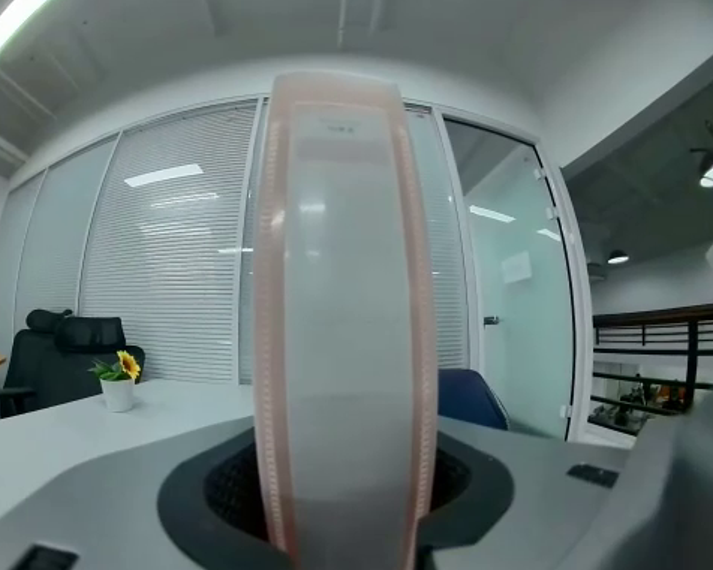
Next, the distance between the surface at (466, 171) and the surface at (262, 106). Use a full sentence. -> The surface at (466, 171) and the surface at (262, 106) sit about 154.1 cm from each other.
please estimate depth for the surface at (262, 106)
Use a full sentence. -> Seen from the camera, the surface at (262, 106) lies at a depth of 110.8 cm.
Quick one: depth of the surface at (189, 340)? Use a full sentence. -> Looking through the camera, the surface at (189, 340) is about 83.3 cm away.
Tell me the distance from the camera to the surface at (466, 171). Tell me briefly. -> The camera depth at the surface at (466, 171) is 167.2 cm.
How far into the scene is the surface at (216, 145), counting from the camera? Tell me briefly. -> The depth of the surface at (216, 145) is 103.2 cm.
please estimate depth for the surface at (514, 226)
Use a full sentence. -> The photo places the surface at (514, 226) at a depth of 167.1 cm.
Less than 5 cm between the lens and the surface at (399, 279)? (Y/N) -> N.
The surface at (216, 240) is how far from the camera? Tell me briefly. -> The camera depth at the surface at (216, 240) is 93.5 cm.
